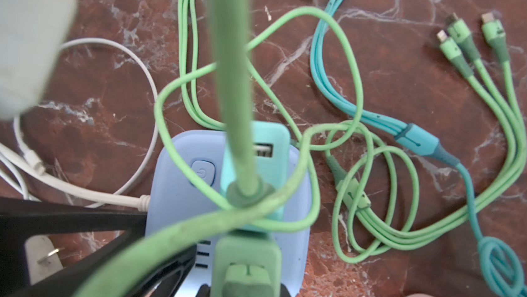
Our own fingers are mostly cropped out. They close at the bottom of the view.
In the tool frame, the green plug located at (449, 47) is offset from the fingertips by 0.160 meters right, 0.095 meters up and 0.118 meters forward.
